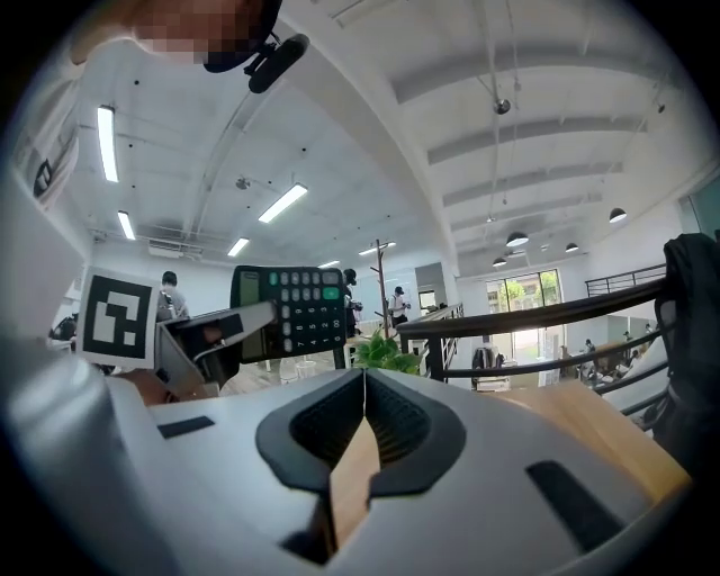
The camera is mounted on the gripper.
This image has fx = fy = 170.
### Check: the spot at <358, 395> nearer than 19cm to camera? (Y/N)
Y

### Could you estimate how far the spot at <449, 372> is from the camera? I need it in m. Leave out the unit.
0.572

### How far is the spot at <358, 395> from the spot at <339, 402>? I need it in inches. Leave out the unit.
0.8

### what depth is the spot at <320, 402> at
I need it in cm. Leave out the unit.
6.7

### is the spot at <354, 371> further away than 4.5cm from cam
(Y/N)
Y

